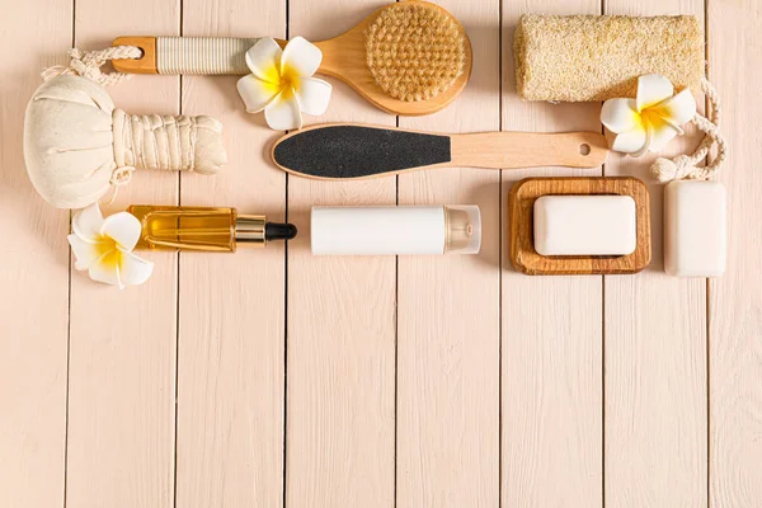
Can I get the width of the rope loop on loofah located at <702, 149>? -> 40 millimetres
Width of the loofah sponge located at <602, 55> please. -> 62 millimetres
the rectangular white soap located at <584, 225>, width -> 45 millimetres
Before I do anything, I need to know how wide the wooden soap dish is. -> 76 millimetres
Can the hand, opened 50 millimetres, get around the braided cord located at <94, 64>? -> Yes
Actual length of the loofah sponge located at <602, 55>, please. -> 141 millimetres
I'd like to know the distance between the braided cord located at <94, 64> and the wooden soap dish located at <575, 262>. -> 402 millimetres
What is the depth value of the rectangular white soap located at <584, 225>? -> 705 millimetres
